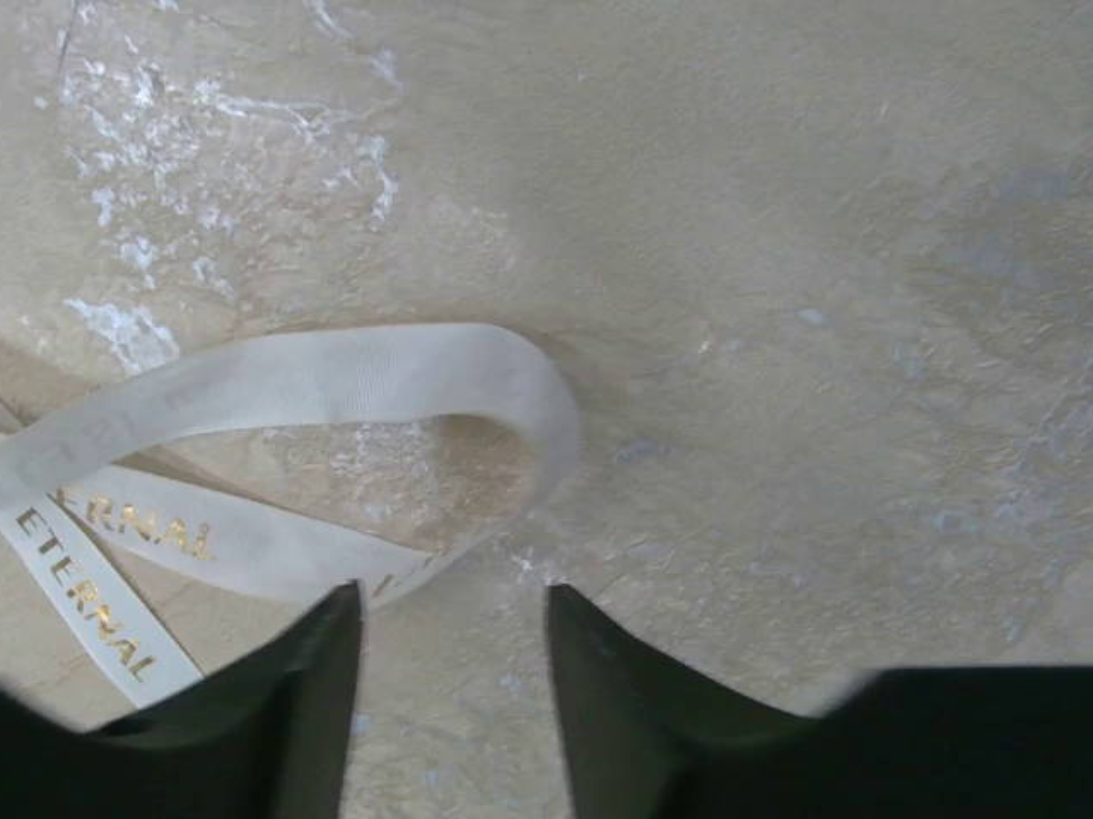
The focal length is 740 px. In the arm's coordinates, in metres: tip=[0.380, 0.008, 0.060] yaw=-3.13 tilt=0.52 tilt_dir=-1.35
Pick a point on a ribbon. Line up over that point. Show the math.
Ribbon: at (33, 476)
Where the gripper would land: (477, 511)
Gap right in the picture ~ -0.127 m
Gap up in the picture ~ 0.005 m
Picture right, in the arm's axes = (cos(yaw), sin(yaw)) = (cos(-3.13), sin(-3.13)) = (-1.000, -0.012)
Picture up, in the arm's axes = (-sin(yaw), cos(yaw)) = (0.012, -1.000)
Move = gap right * picture right + gap up * picture up = -0.127 * (-1.000, -0.012) + 0.005 * (0.012, -1.000) = (0.127, -0.003) m
Goal = tip + move = (0.380, 0.008) + (0.127, -0.003) = (0.507, 0.005) m
Distance to move = sqrt(0.127**2 + (-0.003)**2) = 0.127 m
Lined up before the move (within 0.02 m)? 0.127 >= 0.02, so no
